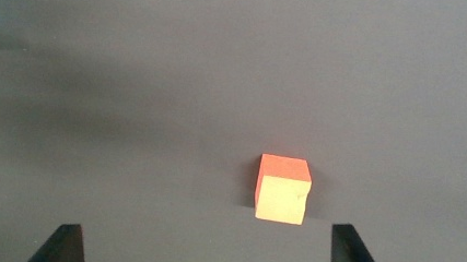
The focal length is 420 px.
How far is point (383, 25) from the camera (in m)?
0.52
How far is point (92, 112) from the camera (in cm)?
57.2
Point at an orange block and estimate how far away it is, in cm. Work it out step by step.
Pixel: (283, 190)
Edges: (277, 221), (288, 157)
Size in pixels = √((288 - 277)² + (221 - 157)²) = 65 px
Physical size ≈ 8.3 cm
Distance from the camera = focal length · physical size / size in pixels = 420 · 8.3 / 65 = 53.6 cm
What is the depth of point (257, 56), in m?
0.54
